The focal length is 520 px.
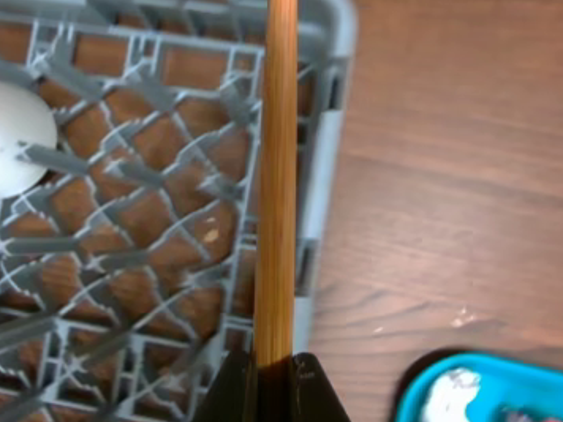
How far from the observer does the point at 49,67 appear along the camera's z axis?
12.75 inches

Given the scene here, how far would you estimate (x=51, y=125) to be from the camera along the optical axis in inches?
13.03

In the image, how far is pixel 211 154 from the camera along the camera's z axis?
0.36m

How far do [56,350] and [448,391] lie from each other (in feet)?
0.85

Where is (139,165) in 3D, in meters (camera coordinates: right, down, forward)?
(-0.095, -0.031, 0.340)

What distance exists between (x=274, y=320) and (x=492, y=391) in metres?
0.31

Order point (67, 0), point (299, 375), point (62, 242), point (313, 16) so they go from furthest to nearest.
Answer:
point (62, 242) > point (67, 0) > point (313, 16) > point (299, 375)

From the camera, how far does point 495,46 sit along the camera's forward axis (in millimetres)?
364

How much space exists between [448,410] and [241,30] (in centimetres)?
27.4

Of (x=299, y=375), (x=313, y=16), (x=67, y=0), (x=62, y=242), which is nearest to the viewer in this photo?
(x=299, y=375)

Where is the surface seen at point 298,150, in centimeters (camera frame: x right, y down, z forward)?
(1.1, -4.1, 34.7)

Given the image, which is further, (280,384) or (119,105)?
(119,105)

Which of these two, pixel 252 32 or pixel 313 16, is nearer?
pixel 313 16

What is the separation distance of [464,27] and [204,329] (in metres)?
0.28

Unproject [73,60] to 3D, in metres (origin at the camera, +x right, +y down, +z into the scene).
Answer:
(-0.151, -0.109, 0.365)

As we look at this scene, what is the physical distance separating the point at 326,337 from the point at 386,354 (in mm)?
42

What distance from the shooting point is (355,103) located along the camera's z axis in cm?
36.6

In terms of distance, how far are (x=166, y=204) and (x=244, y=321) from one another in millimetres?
95

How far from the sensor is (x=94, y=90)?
34.6 cm

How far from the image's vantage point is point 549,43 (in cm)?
36.3

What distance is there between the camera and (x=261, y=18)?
0.997 feet

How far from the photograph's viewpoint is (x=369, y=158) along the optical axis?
0.36 meters
